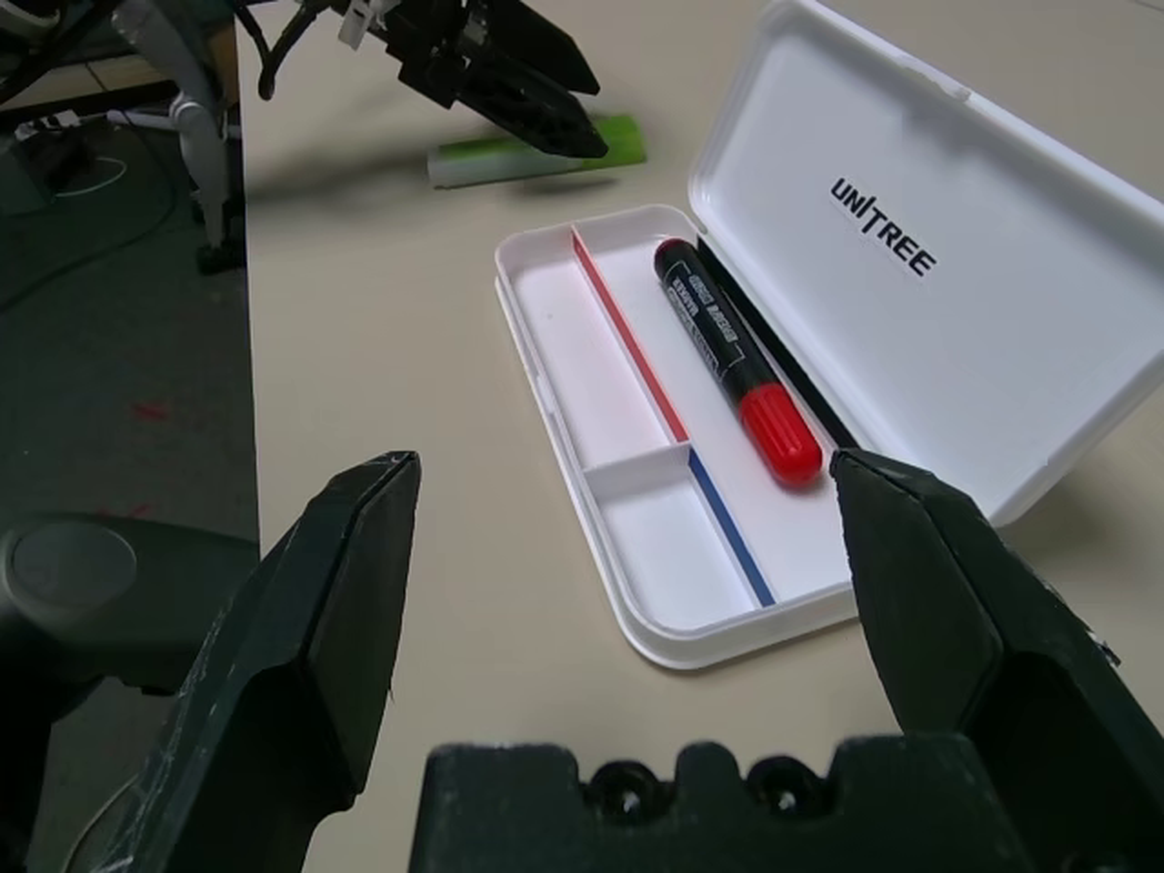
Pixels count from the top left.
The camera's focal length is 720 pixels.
How far should the jaws open to grab the red cap at pixel (786, 444)? ~0.016 metres
So how long's the red cap at pixel (786, 444)? ~0.035 metres
How far would I have to move to get from the red cap at pixel (786, 444) to the green highlighter at pixel (475, 162) in a straight line? ~0.232 metres
